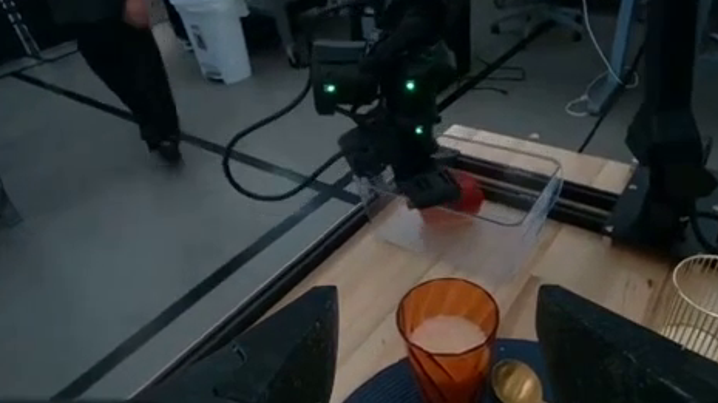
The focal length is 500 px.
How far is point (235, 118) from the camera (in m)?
3.104
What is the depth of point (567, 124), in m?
2.651
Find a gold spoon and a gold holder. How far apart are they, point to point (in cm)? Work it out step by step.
Gold spoon: pixel (516, 383), depth ≈ 48.4 cm
Gold holder: pixel (692, 315), depth ≈ 44.1 cm
Offset in the image plane ≈ 16.5 cm
Depth offset = 48.4 - 44.1 = 4.3 cm
Distance = √(offset in the image plane² + depth offset²) = √(16.5² + 4.3²) = 17.1 cm
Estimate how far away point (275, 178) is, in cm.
252.2
